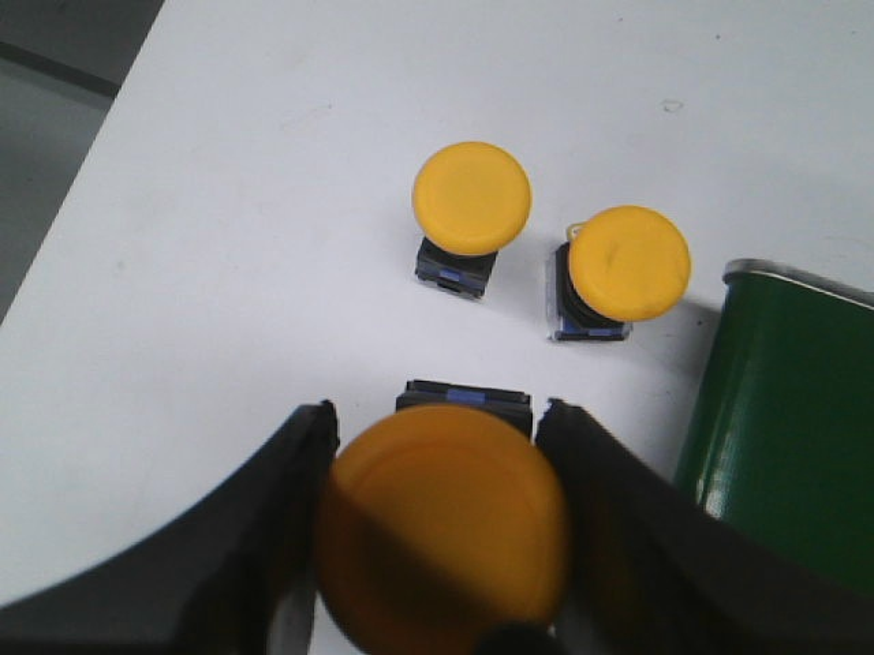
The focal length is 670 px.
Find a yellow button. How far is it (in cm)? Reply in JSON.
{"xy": [471, 190], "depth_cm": 21.5}
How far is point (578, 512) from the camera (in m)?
0.104
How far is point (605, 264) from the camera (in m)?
0.213
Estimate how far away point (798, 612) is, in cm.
6.3
